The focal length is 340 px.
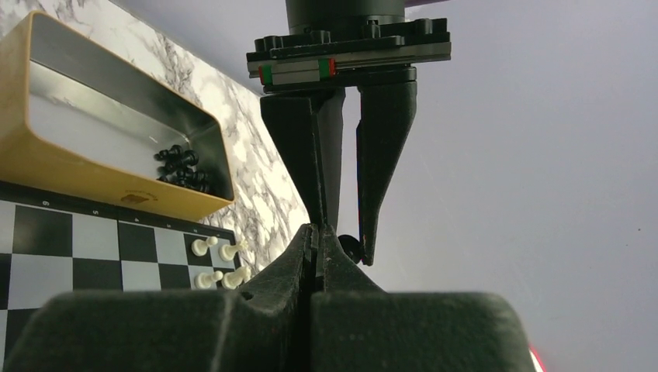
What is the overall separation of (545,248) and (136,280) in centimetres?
62.5

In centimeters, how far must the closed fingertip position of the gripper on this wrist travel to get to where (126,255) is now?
18.2

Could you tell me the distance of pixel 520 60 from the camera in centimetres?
63.0

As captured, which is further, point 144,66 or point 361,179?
point 144,66

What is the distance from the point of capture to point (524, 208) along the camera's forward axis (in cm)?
60.7

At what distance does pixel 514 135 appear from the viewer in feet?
2.04

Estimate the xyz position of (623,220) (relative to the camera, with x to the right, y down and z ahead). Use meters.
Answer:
(0.479, 0.053, 0.544)

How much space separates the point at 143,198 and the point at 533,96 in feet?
2.14

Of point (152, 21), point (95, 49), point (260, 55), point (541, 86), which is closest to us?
point (260, 55)

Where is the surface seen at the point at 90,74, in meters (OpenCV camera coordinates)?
(-0.212, -0.101, 0.294)

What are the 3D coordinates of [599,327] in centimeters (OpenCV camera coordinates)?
(44.3, 23.0, 54.9)

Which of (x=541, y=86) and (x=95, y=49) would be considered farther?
(x=541, y=86)

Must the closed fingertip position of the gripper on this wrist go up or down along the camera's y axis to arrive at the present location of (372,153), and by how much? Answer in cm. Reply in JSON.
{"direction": "up", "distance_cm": 3.2}

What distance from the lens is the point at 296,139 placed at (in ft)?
0.45

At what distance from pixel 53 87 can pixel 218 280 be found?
0.21 metres

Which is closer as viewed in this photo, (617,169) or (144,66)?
(144,66)

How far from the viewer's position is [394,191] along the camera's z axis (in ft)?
2.31

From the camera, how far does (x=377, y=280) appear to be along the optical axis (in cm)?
70.2

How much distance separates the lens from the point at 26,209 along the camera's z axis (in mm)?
205

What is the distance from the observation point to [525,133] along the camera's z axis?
0.61 m

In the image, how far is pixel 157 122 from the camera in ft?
1.21

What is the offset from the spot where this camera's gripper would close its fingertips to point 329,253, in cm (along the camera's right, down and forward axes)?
(0.5, 0.1, -4.5)

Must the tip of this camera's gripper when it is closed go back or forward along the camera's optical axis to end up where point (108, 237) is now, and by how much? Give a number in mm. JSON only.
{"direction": "forward", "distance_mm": 95}

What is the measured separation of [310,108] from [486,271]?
60.5 centimetres

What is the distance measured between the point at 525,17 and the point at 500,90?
14.4cm

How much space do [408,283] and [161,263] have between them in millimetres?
516

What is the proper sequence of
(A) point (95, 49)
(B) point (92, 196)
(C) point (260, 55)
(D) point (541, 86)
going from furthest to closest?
(D) point (541, 86), (A) point (95, 49), (B) point (92, 196), (C) point (260, 55)
